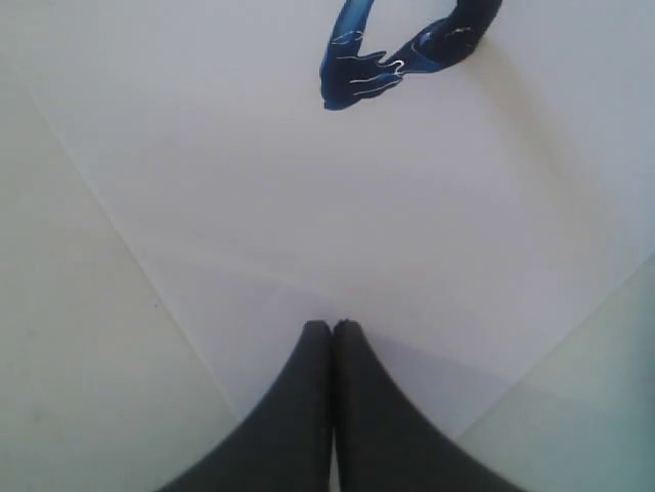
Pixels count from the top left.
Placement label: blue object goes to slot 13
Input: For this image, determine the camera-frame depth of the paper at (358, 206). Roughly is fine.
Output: 16 cm.
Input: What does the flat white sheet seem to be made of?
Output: Paper, by the look of it
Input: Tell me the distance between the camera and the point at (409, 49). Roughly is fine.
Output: 19 cm.
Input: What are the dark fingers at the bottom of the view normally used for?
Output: Gripping and holding objects
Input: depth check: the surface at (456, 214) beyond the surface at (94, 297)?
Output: Yes.
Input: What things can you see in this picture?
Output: A white sheet on a pale surface, a shiny dark blue bent object, and dark gripper fingers.
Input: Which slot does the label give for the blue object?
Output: Slot 13
